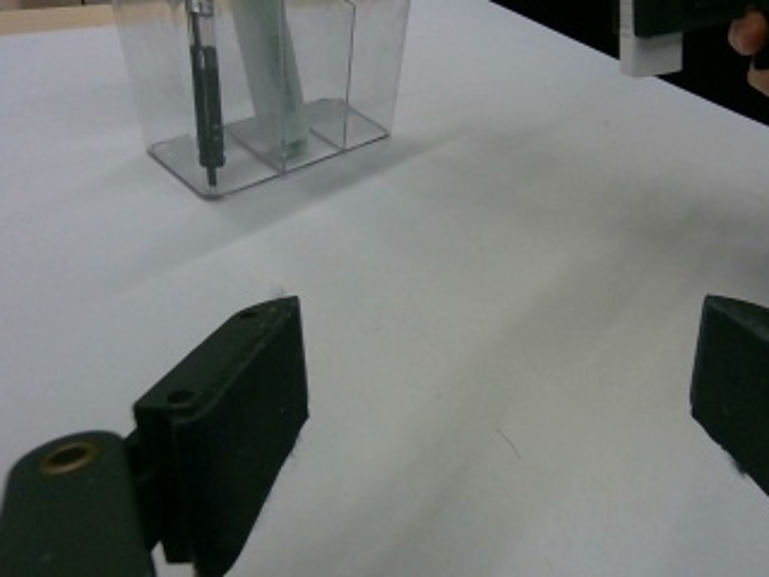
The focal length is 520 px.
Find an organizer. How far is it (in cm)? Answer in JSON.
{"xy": [265, 75], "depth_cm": 22.8}
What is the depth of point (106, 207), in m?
0.23
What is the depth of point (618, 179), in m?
0.35
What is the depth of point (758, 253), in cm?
31.5
